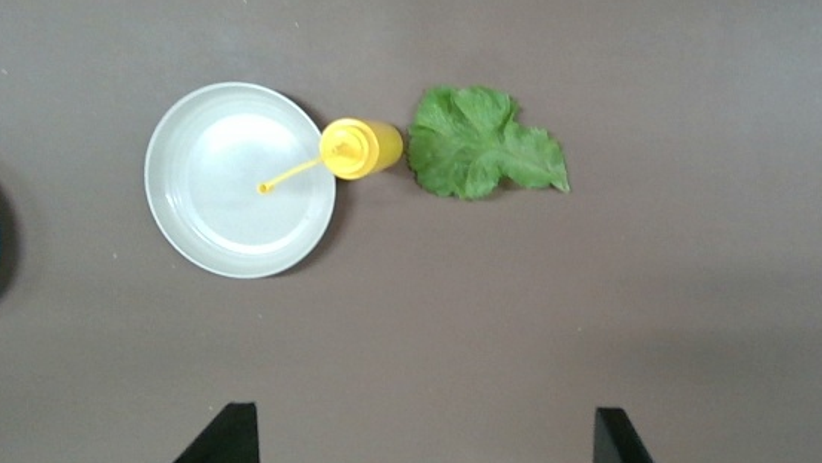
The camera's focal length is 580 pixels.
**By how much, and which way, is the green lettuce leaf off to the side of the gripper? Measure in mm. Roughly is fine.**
right by 30 mm

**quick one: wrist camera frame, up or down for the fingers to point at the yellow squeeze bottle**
up

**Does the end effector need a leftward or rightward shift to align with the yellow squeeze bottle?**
left

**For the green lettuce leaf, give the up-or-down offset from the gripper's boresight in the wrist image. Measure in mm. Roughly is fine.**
up by 75 mm

